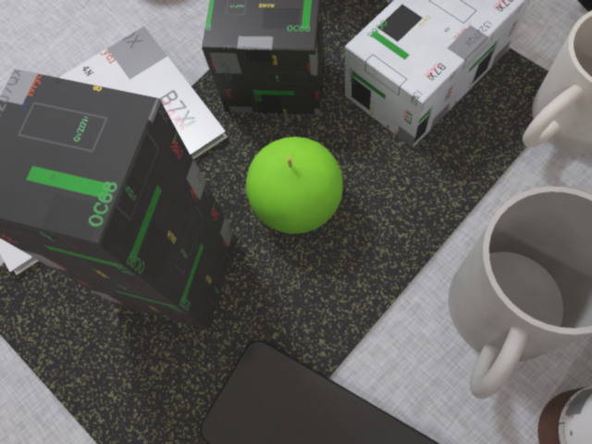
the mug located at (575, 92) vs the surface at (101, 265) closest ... surface at (101, 265)
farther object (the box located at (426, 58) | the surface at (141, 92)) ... surface at (141, 92)
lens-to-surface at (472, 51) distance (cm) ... 40
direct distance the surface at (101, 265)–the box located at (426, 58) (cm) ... 26
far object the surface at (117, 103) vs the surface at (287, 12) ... surface at (287, 12)
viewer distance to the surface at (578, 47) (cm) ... 42
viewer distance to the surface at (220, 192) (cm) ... 45
